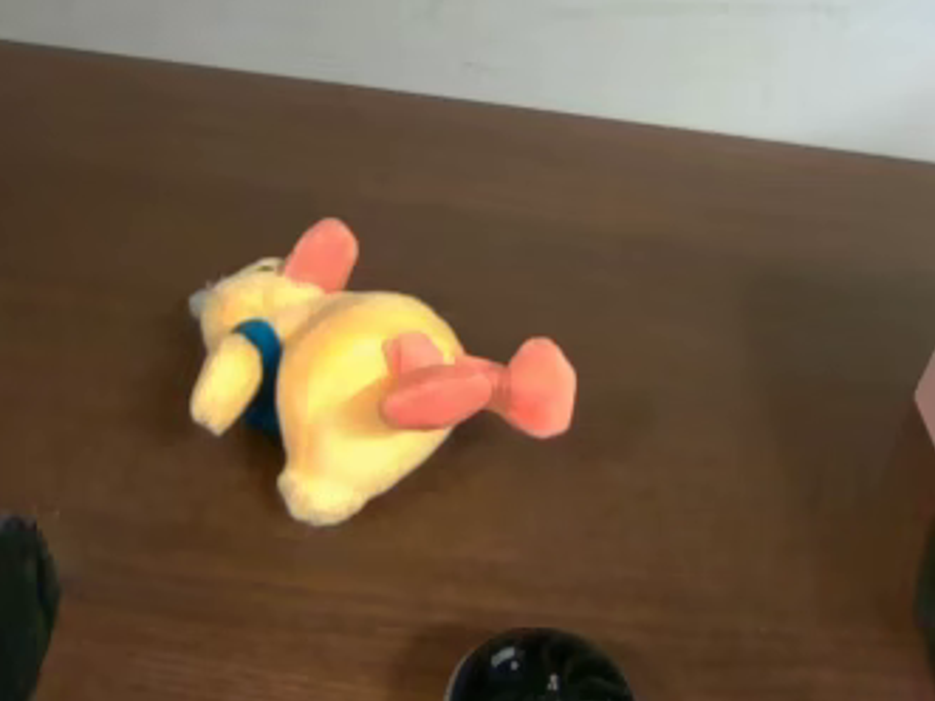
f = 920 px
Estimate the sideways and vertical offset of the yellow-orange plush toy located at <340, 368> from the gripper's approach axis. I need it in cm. 4.6 cm to the left; 9.8 cm down
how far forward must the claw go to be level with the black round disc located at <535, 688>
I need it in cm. about 9.4 cm
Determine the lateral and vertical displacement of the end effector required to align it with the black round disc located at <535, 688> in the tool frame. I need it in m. 0.014 m to the right; 0.142 m down
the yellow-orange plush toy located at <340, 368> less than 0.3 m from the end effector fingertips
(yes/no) yes
